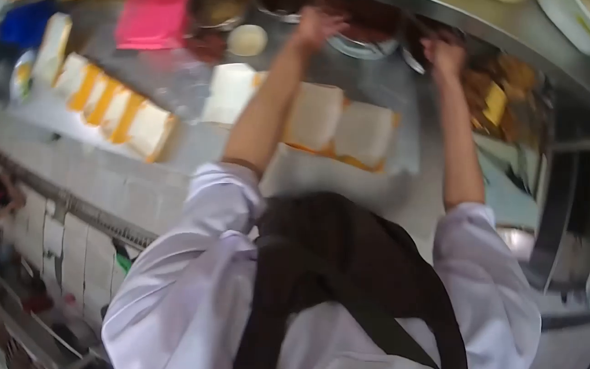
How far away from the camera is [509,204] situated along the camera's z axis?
25.30 inches

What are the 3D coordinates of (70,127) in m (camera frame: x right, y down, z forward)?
(-0.751, -0.179, 0.704)

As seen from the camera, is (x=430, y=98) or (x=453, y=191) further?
(x=430, y=98)

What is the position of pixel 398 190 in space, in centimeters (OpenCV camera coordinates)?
(31.9, 2.2, 82.3)

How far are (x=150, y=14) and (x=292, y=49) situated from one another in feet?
1.666

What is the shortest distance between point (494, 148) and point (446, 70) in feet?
1.229

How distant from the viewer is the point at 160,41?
0.627 metres

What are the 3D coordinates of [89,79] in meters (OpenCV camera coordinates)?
(-0.650, -0.324, 0.667)

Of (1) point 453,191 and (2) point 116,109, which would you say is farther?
(2) point 116,109

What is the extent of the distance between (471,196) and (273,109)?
0.375 metres

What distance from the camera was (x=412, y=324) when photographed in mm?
204

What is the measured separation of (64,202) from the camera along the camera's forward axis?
1.680 metres

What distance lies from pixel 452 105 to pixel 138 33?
0.812m

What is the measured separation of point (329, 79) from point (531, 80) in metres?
0.669

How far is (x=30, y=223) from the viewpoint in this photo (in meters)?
1.751

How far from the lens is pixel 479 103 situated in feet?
2.026

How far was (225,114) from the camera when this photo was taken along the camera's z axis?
0.676 metres

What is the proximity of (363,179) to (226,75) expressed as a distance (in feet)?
2.863

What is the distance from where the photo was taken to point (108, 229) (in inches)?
65.23

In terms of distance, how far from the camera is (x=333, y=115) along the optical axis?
2.016 ft
